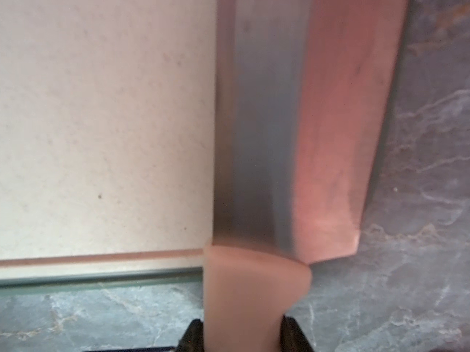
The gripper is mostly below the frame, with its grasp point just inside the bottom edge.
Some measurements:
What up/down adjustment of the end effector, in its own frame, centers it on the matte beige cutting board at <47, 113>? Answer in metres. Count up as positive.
0.077
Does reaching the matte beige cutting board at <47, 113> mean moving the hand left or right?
left
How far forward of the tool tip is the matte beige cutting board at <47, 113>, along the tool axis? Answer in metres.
0.005
